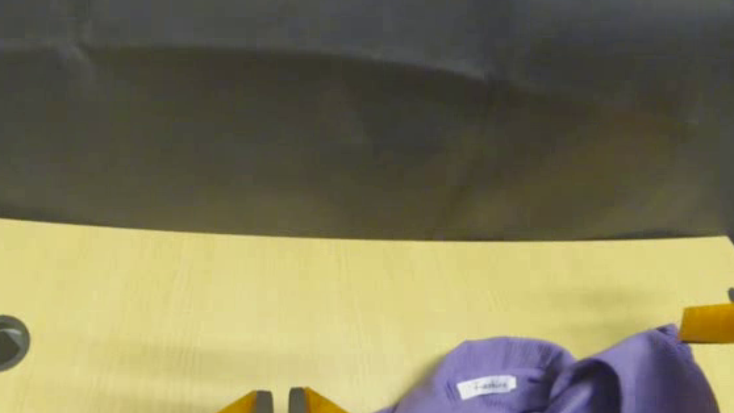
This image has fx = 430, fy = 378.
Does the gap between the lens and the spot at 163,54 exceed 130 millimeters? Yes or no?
Yes
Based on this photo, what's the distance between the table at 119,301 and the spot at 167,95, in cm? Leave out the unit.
19.0
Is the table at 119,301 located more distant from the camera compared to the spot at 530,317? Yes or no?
No
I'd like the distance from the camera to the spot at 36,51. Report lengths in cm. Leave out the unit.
22.1
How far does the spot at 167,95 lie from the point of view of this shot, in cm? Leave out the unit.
27.3
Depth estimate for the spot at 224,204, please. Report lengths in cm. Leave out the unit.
35.6
